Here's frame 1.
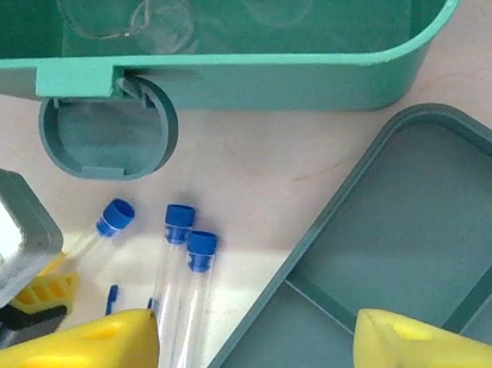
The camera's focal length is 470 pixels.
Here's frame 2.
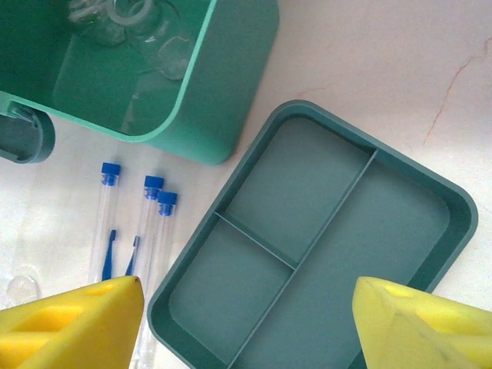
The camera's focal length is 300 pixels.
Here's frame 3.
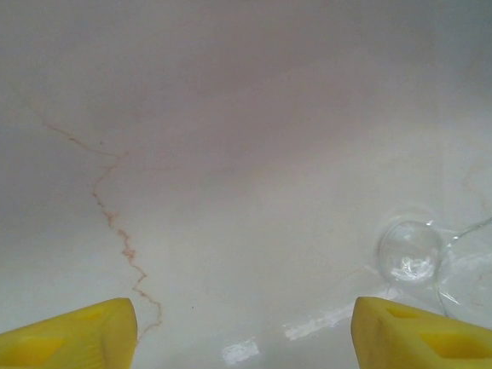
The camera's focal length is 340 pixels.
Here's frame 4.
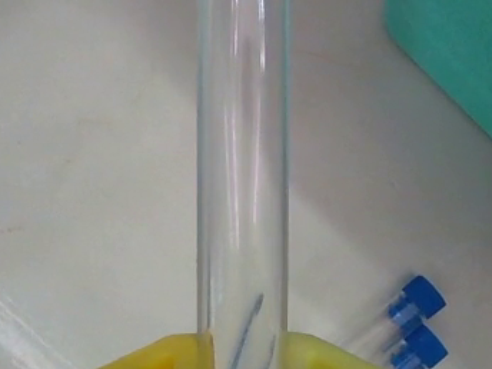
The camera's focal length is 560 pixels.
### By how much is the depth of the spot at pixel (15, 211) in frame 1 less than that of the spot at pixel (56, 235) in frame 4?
80 mm.

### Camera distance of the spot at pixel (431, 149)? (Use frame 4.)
240 mm.

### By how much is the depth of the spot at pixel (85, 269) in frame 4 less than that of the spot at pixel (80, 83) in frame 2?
59 mm.

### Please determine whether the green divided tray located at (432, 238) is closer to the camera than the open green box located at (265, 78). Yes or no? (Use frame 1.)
No.

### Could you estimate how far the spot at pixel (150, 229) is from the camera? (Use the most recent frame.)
241 mm.

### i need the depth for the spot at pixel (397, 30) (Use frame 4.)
230 mm.

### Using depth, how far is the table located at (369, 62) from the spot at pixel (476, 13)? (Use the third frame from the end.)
82 mm.

